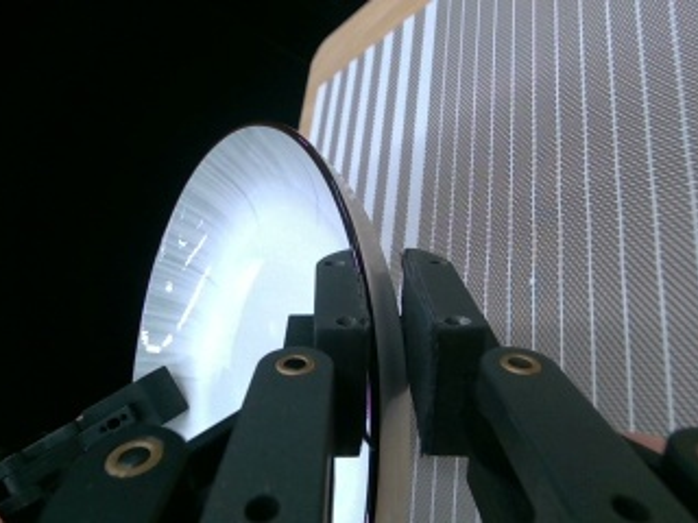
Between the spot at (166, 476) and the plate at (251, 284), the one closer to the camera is the spot at (166, 476).
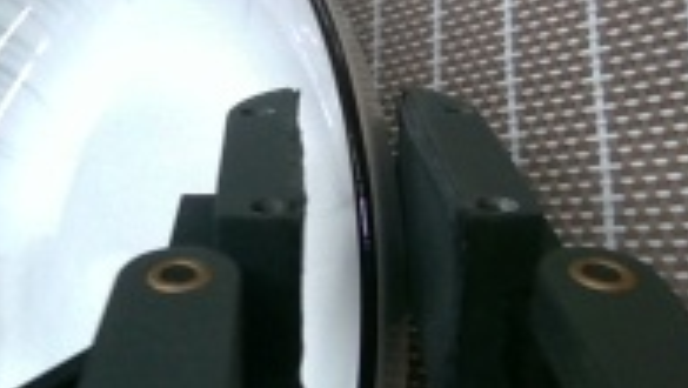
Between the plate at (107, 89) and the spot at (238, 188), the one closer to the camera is the spot at (238, 188).
